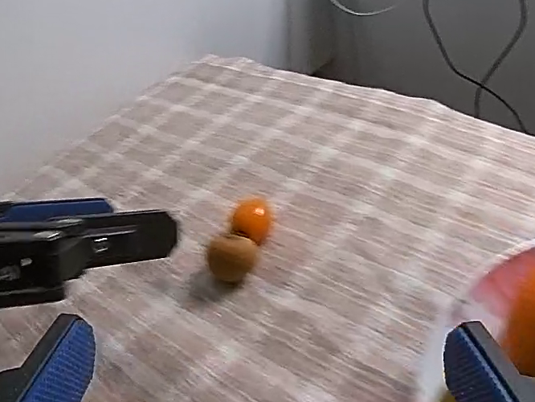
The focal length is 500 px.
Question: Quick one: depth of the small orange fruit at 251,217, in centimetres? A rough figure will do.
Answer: The small orange fruit at 251,217 is at a depth of 28 cm.

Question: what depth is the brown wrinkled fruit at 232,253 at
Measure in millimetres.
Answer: From the lens, the brown wrinkled fruit at 232,253 is about 258 mm away.

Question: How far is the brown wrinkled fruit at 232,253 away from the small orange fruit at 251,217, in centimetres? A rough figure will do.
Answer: The direct distance between the brown wrinkled fruit at 232,253 and the small orange fruit at 251,217 works out to 3 cm.

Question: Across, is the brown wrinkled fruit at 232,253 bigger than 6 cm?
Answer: no

